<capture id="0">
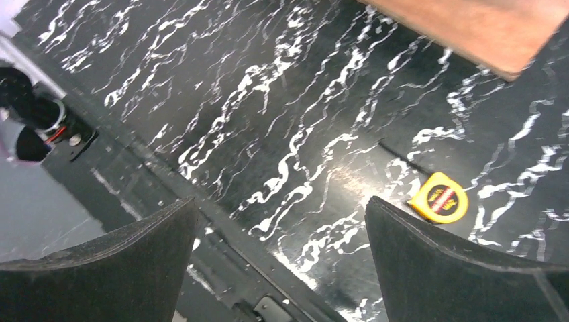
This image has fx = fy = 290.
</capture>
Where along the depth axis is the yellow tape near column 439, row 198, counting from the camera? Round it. Somewhere near 0.37m.
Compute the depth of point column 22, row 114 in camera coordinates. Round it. 0.47m or so.
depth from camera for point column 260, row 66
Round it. The camera is 0.49m from point column 260, row 66.
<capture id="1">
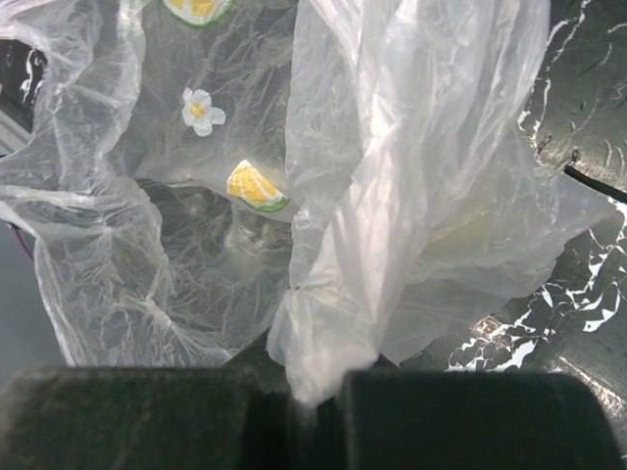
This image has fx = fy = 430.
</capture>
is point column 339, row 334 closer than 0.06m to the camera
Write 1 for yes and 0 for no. 0
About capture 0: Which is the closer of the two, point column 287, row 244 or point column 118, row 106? That would be point column 287, row 244.
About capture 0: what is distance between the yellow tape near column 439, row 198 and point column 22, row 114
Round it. Approximately 0.64m.
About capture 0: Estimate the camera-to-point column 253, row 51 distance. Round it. Depth: 0.50m.
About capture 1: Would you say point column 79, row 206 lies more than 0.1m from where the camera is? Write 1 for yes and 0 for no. 1
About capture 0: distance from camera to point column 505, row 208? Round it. About 0.37m.
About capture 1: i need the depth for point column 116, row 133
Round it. Estimated at 0.28m.
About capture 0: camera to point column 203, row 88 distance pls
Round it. Depth: 0.50m.
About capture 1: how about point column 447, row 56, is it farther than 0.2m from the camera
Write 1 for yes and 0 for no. 0
